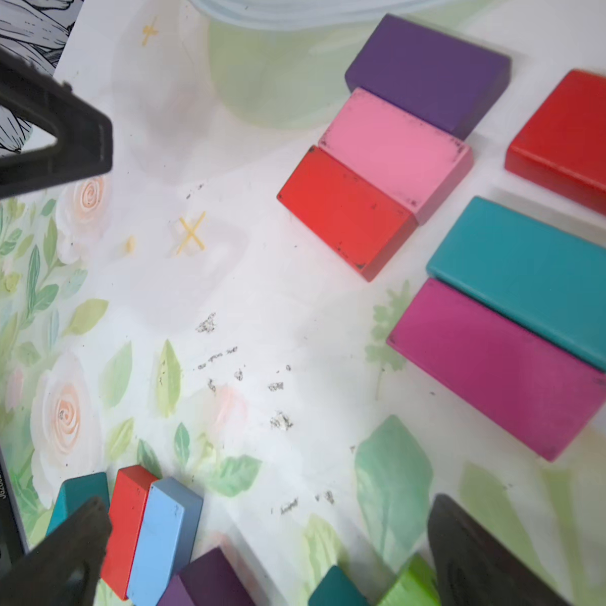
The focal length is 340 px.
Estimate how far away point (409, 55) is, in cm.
14.1
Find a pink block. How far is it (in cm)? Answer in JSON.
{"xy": [533, 388], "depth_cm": 10.7}
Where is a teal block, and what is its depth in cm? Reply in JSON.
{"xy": [587, 297], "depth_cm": 10.3}
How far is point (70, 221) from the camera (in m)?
0.308
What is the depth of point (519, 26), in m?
0.131
